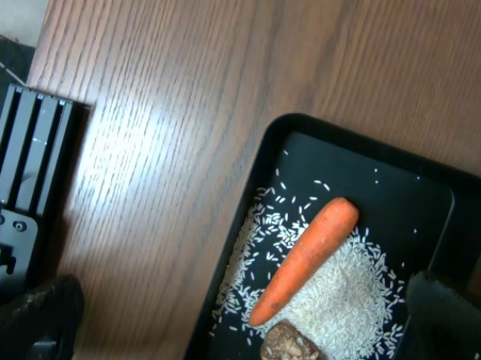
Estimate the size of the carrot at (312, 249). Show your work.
Physical span: about 13.6 cm
Opposite edges: (252, 325), (350, 202)
Span in the image = sqrt((350 - 252)^2 + (325 - 202)^2) = 157 px
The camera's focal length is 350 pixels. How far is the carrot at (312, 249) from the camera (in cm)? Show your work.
Depth = focal length * physical span / span in the image = 350 * 13.6 / 157 = 30.3 cm
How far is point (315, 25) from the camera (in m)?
0.301
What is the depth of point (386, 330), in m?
0.303
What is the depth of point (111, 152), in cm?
31.2
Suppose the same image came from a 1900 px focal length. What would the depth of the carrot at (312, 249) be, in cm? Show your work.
Depth = focal length * physical span / span in the image = 1900 * 13.6 / 157 = 164.6 cm
